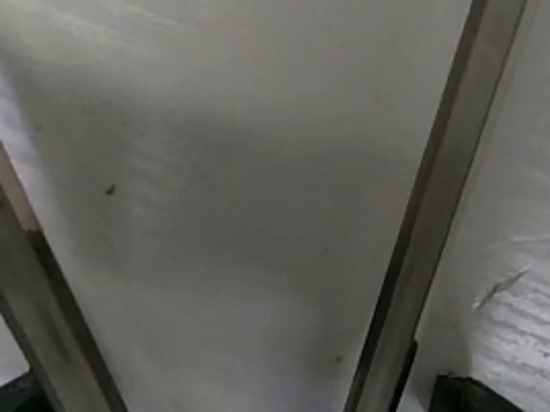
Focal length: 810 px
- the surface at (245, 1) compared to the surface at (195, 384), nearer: surface at (245, 1)
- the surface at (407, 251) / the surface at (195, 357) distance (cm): 4.3
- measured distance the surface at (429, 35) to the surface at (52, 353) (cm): 8.2
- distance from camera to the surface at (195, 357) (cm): 14.5
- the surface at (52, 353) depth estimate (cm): 13.9
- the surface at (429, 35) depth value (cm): 11.8
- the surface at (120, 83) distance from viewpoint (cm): 12.3
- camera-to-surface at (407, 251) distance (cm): 13.4
